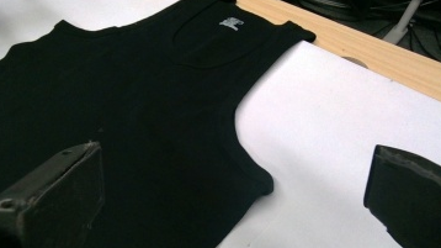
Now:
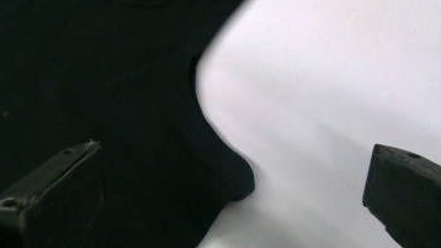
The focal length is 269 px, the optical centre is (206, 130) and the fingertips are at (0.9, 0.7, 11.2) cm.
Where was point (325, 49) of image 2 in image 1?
[317, 112]
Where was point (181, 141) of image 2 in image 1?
[227, 158]
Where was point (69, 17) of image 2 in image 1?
[141, 68]
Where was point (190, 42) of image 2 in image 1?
[230, 96]
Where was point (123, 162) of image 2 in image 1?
[188, 169]
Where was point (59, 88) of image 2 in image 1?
[139, 116]
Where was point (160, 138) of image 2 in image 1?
[213, 156]
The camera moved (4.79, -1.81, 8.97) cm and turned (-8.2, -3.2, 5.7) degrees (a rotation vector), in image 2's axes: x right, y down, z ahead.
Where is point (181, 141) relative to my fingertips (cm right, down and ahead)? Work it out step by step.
Same point in image 1: (227, 158)
Lens distortion: small
With the camera's turn undone = (227, 158) rotated by (8.2, 3.2, -5.7) degrees = (243, 117)
Parallax in x = 243 - 181 = 62 px
Pixels from centre = 243 - 206 = 37 px
Depth = (focal length * move right - pixels from centre * move ahead) / parallax = (269 * 4.79 - 37 * 8.97) / 62 = (1288.51 - 331.89) / 62 = 956.62 / 62 = 15.4 cm
Right of the camera = (x - centre x) * depth / focal length = (181 - 206) * 15.4 / 269 = -1.4 cm
Down from the camera = (y - centre y) * depth / focal length = (141 - 130) * 15.4 / 269 = 0.6 cm
From the fingertips = (right, down, depth) - fingertips = (-1.4, 0.6, 15.4) - (0.9, 0.7, 11.2) = (-2.3, -0.1, 4.2) cm
Between the fingers? no
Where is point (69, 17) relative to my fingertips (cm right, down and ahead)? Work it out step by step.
Same point in image 1: (141, 68)
Lens distortion: small
With the camera's turn undone = (141, 68) rotated by (8.2, 3.2, -5.7) degrees = (146, 33)
Parallax in x = 146 - 69 = 77 px
Pixels from centre = 146 - 206 = -60 px
Depth = (focal length * move right - pixels from centre * move ahead) / parallax = (269 * 4.79 - (-60) * 8.97) / 77 = (1288.51 - (-538.2)) / 77 = 1826.71 / 77 = 23.7 cm
Right of the camera ≈ -12.2 cm
Down from the camera ≈ -10.1 cm
From the fingertips = (right, down, depth) - fingertips = (-12.2, -10.1, 23.7) - (0.9, 0.7, 11.2) = (-13.1, -10.8, 12.5) cm
Between the fingers? no
